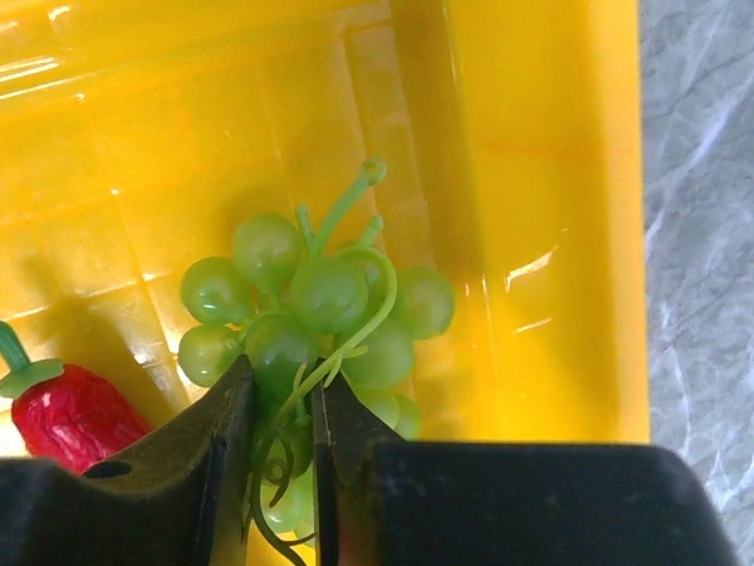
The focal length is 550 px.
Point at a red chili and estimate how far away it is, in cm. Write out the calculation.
Location: (74, 418)
Endpoints: (25, 446), (71, 365)
Span in pixels = √((71 - 25)² + (446 - 365)²) = 93 px
Physical span ≈ 2.5 cm
Distance = focal length × physical span / span in pixels = 550 × 2.5 / 93 = 14.8 cm
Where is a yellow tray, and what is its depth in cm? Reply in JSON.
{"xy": [27, 150], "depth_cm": 15.2}
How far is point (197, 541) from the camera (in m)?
0.065
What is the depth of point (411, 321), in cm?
13.4
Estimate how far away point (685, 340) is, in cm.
21.7
